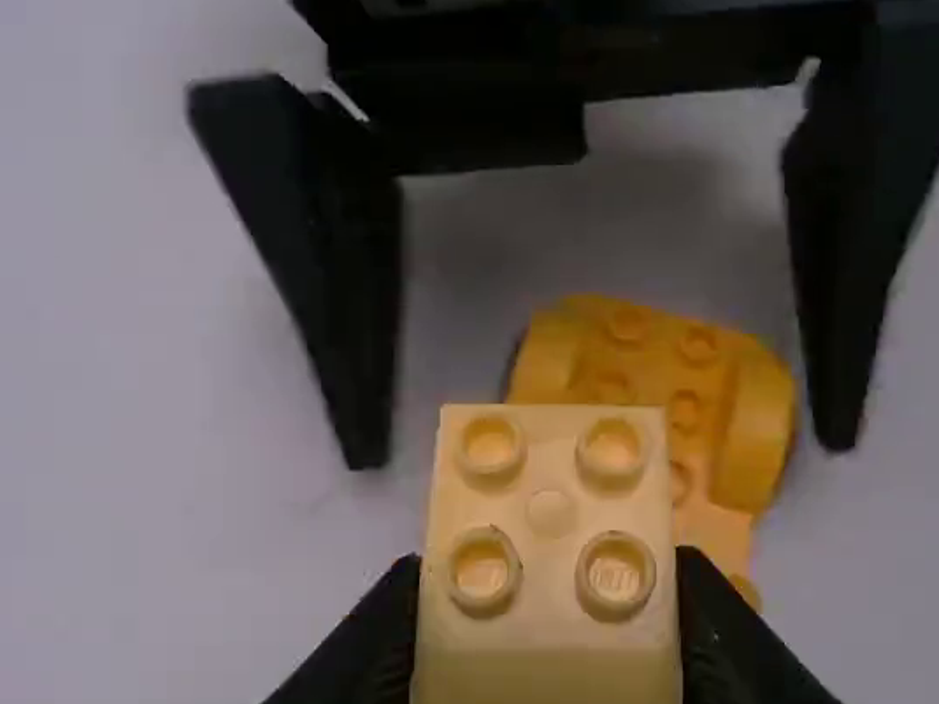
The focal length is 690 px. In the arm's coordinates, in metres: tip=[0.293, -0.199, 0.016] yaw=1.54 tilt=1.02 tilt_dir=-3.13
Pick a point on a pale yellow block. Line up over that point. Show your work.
Pale yellow block: pixel (548, 685)
Spot straight below the gripper: (550, 589)
Offset right in the image: about -0.001 m
Offset up in the image: about -0.013 m
Image right, in the arm's axes = (cos(yaw), sin(yaw)) = (cos(1.54), sin(1.54)) = (0.031, 1.000)
Image up, in the arm's axes = (-sin(yaw), cos(yaw)) = (-1.000, 0.031)
Move = offset right * image right + offset up * image up = -0.001 * (0.031, 1.000) + (-0.013) * (-1.000, 0.031) = (0.013, -0.001) m
Target = tip + move = (0.293, -0.199) + (0.013, -0.001) = (0.306, -0.200) m
Length of the move = sqrt(0.013^2 + (-0.001)^2) = 0.013 m
Lined up to begin with (within 0.02 m)? 0.013 < 0.02, so yes
